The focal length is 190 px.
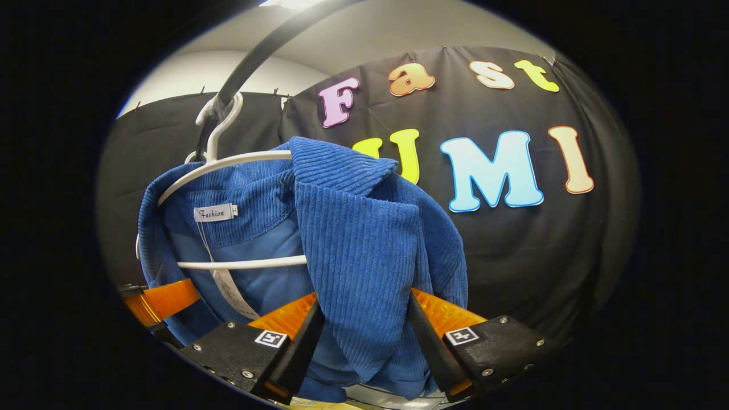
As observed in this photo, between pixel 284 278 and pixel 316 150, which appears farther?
pixel 284 278

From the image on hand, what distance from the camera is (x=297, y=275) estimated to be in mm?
147

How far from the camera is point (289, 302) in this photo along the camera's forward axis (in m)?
0.146

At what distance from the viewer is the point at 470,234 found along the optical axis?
1.982ft

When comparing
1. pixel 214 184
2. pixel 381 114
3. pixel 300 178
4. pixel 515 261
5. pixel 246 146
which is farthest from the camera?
pixel 246 146

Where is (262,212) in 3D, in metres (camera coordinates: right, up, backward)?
(-0.091, -0.003, -0.143)

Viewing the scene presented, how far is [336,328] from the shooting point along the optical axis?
101 mm

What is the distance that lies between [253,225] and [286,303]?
0.302 ft

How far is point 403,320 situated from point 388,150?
77.7cm

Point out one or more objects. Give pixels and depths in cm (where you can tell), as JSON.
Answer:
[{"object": "rail", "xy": [250, 62]}, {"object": "white label", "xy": [216, 213], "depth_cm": 12.5}]

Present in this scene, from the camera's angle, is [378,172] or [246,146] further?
[246,146]

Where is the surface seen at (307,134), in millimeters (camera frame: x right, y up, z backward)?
(-355, 517, -987)

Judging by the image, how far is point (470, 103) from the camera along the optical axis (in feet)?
1.785

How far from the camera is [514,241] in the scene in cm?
50.8

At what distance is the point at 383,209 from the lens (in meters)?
0.105

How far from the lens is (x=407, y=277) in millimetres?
111

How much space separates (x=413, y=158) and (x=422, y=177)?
10.4 centimetres

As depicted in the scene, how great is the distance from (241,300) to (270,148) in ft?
3.931
